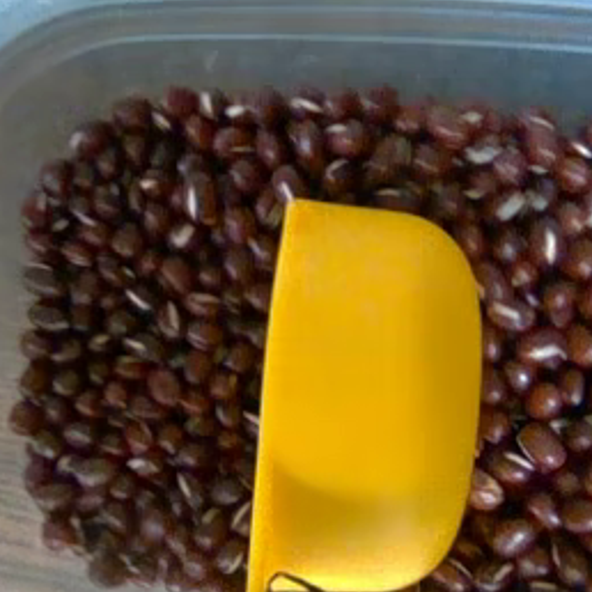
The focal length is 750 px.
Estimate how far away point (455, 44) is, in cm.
16.7
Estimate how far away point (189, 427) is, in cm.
13.8
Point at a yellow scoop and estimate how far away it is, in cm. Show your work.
Pixel: (372, 361)
Edge pixels: (354, 589), (386, 212)
Size in the image = √((386 - 354)² + (589 - 212)²) = 378 px
Actual size ≈ 5.8 cm
Depth = focal length × actual size / size in the image = 750 × 5.8 / 378 = 11.5 cm
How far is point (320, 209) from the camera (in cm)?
11.8
